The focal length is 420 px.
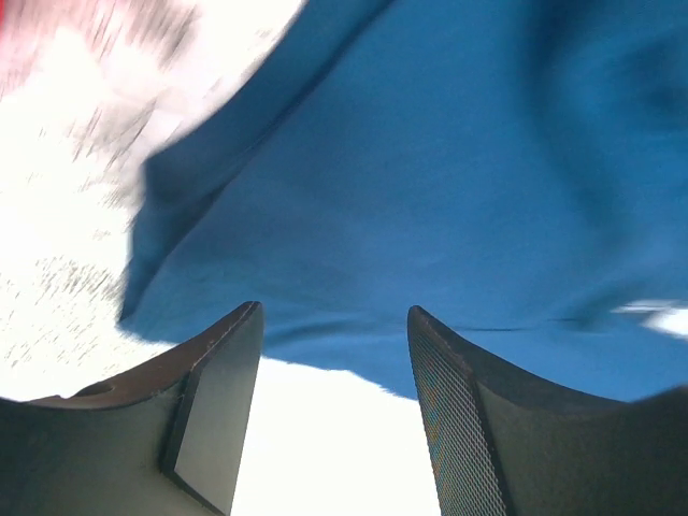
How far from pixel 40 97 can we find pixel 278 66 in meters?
0.089

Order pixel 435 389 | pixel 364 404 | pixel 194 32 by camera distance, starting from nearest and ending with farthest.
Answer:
pixel 435 389
pixel 194 32
pixel 364 404

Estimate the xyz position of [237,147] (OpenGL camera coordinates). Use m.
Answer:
(-0.040, 0.046, -0.171)

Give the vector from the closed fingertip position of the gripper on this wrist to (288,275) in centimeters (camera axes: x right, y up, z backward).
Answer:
(-2.1, 1.1, -5.1)

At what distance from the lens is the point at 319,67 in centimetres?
15.8

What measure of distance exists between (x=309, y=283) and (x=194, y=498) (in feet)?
0.422

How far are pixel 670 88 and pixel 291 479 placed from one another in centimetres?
30.8

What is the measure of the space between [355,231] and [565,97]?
103 mm

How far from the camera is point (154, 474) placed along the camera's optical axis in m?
0.065

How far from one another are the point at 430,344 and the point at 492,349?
0.502 ft

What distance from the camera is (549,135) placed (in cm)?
17.7

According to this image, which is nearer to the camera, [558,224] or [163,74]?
[163,74]

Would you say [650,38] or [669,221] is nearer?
[650,38]

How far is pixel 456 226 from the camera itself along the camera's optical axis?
19.8cm

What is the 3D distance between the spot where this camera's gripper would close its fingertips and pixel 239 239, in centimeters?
6.3

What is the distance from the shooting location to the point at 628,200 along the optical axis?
0.661ft

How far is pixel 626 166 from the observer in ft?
0.625

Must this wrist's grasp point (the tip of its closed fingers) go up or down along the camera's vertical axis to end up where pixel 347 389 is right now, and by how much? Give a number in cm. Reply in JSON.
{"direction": "down", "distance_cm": 5.9}

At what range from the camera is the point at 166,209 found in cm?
17.9

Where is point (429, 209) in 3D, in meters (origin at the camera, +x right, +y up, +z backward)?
(0.043, 0.024, -0.191)

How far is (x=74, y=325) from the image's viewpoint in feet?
0.679

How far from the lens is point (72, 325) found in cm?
20.7

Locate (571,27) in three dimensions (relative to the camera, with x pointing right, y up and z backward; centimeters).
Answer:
(8.7, 8.6, -15.3)

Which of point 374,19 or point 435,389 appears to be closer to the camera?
point 435,389

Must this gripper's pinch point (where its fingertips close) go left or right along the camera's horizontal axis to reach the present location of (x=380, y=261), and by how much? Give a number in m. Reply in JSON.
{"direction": "right", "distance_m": 0.023}

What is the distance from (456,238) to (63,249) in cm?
17.9

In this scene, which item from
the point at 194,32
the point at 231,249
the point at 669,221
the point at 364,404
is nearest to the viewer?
the point at 194,32
